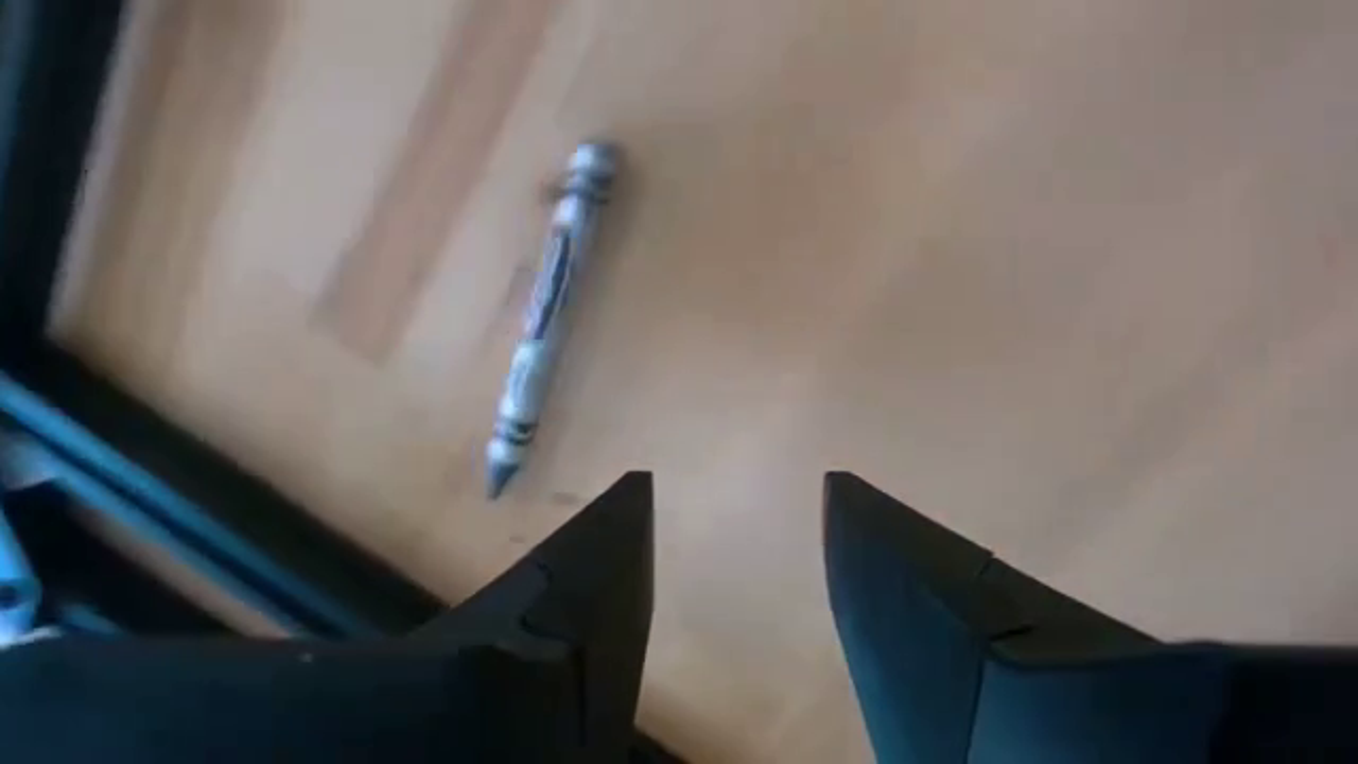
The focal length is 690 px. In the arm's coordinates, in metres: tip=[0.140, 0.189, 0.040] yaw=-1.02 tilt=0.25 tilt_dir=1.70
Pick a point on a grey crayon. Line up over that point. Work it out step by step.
Grey crayon: at (546, 317)
Where the gripper would land: (778, 415)
Offset right in the picture ≈ -0.054 m
Offset up in the picture ≈ 0.021 m
Picture right, in the arm's axes = (cos(yaw), sin(yaw)) = (cos(-1.02), sin(-1.02)) = (0.523, -0.852)
Picture up, in the arm's axes = (-sin(yaw), cos(yaw)) = (0.852, 0.523)
Move = offset right * picture right + offset up * picture up = -0.054 * (0.523, -0.852) + 0.021 * (0.852, 0.523) = (-0.010, 0.057) m
Goal = tip + move = (0.140, 0.189) + (-0.010, 0.057) = (0.130, 0.246) m
Length of the move = sqrt((-0.010)^2 + 0.057^2) = 0.058 m
Lined up already (within 0.02 m)? 0.058 >= 0.02, so no
